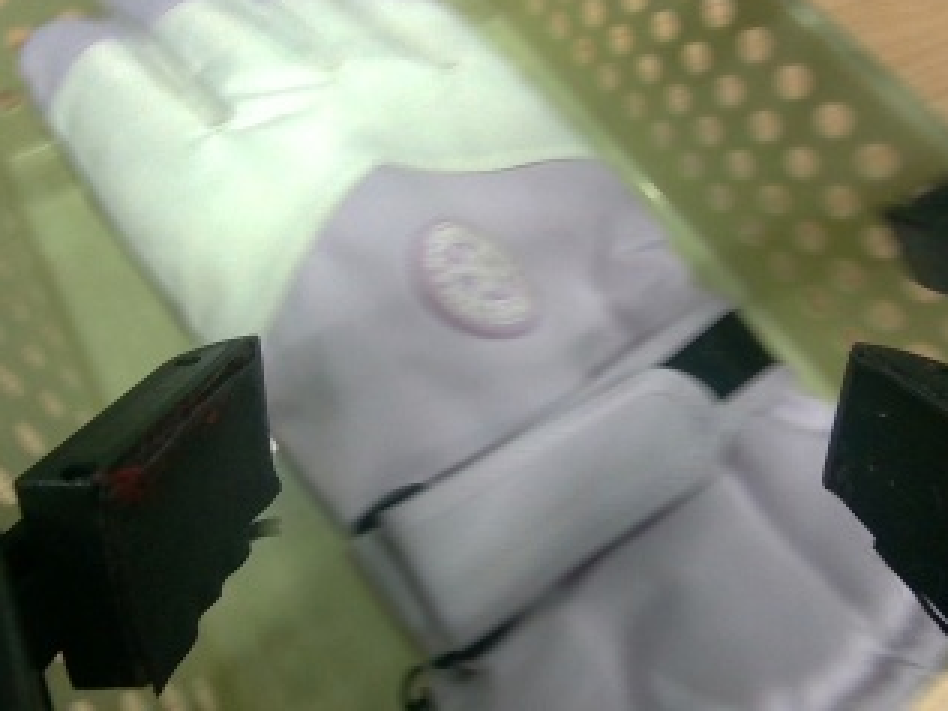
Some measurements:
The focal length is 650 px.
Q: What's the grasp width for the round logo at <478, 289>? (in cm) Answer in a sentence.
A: In reality, the round logo at <478, 289> is 3.0 centimeters wide.
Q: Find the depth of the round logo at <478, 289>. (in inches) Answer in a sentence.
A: The estimated depth of the round logo at <478, 289> from the camera is 5.3 inches.
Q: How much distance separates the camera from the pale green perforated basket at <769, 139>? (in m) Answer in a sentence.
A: The pale green perforated basket at <769, 139> sits 0.185 meters from the camera.
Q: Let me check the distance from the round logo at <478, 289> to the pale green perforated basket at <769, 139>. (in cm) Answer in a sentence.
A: The straight-line distance between the round logo at <478, 289> and the pale green perforated basket at <769, 139> is 10.7 centimeters.
